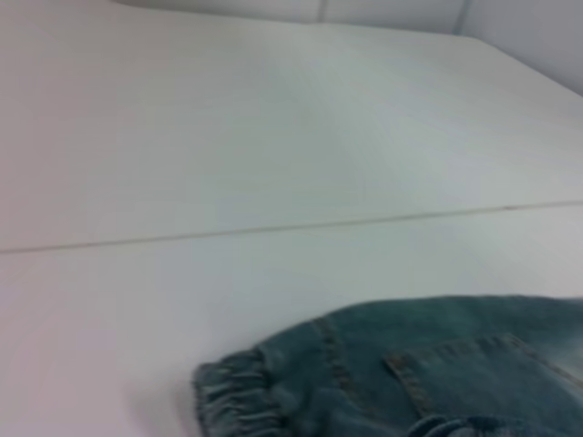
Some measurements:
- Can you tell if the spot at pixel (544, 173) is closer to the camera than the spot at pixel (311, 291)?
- No.
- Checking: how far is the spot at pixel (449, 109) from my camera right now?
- Estimated at 836 mm.
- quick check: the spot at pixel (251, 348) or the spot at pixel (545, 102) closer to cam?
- The spot at pixel (251, 348) is the nearer one.
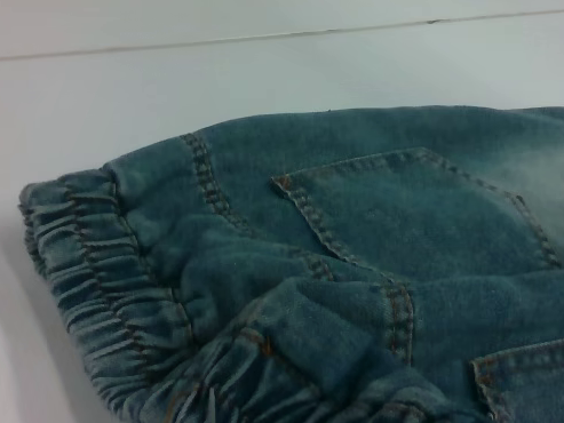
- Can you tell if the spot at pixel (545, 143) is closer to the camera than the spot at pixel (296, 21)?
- Yes.
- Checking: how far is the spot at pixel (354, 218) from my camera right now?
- Estimated at 371 mm.
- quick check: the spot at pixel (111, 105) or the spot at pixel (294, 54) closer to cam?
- The spot at pixel (111, 105) is the nearer one.
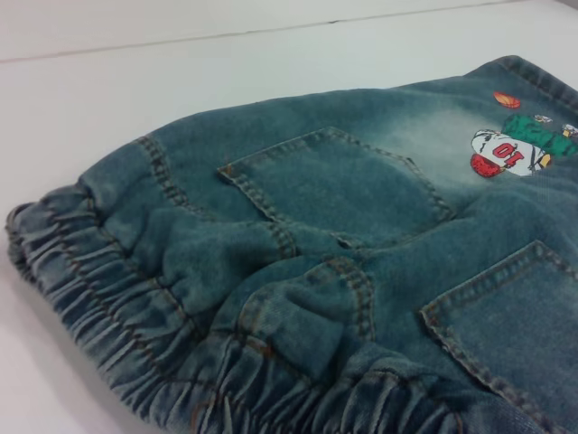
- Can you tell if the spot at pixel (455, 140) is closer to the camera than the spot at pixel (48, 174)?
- No.
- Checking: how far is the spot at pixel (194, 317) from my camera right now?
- Estimated at 278 mm.
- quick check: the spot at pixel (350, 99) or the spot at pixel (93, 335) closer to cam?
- The spot at pixel (93, 335) is the nearer one.
